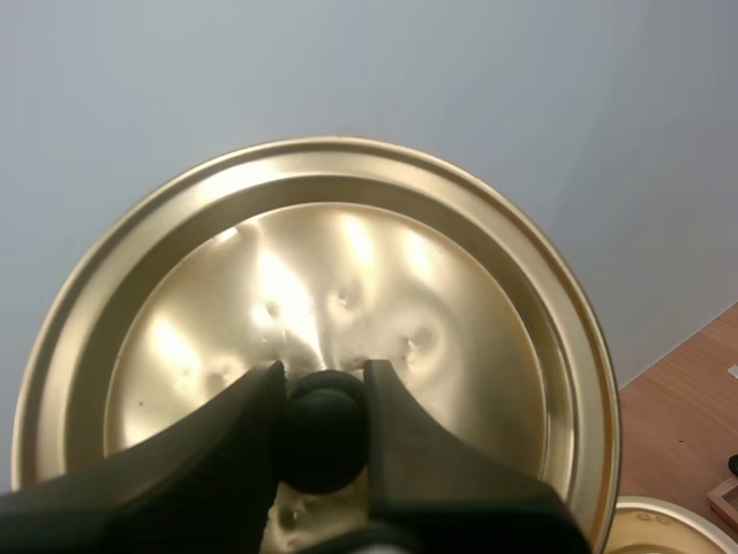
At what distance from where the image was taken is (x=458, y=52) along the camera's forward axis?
1.142 ft

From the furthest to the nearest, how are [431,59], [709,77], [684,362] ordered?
[684,362]
[709,77]
[431,59]

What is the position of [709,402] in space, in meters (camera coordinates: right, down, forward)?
(0.357, 0.136, 0.476)

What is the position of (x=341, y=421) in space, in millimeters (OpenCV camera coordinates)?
(-9, 37, 114)

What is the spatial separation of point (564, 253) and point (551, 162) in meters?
0.095

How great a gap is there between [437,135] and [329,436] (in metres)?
0.304

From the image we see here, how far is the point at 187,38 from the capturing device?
0.299 m

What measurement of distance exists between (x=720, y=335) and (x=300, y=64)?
1.795ft

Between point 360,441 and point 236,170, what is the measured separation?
0.099m

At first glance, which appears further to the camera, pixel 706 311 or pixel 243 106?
pixel 706 311

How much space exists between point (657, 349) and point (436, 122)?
0.400 meters

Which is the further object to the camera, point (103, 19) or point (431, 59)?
point (431, 59)

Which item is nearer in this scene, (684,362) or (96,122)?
(96,122)

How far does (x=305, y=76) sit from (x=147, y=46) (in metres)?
0.105

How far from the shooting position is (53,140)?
30.2 cm

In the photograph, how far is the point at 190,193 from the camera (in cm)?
15.3

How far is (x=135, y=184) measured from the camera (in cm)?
32.5

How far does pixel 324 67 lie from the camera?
327 mm

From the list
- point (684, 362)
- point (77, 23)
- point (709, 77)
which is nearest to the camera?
point (77, 23)

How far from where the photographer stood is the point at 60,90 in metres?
0.293

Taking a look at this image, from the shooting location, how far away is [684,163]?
1.462 ft

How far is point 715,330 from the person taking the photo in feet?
1.737

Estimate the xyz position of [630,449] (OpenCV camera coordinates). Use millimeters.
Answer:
(278, 191, 489)
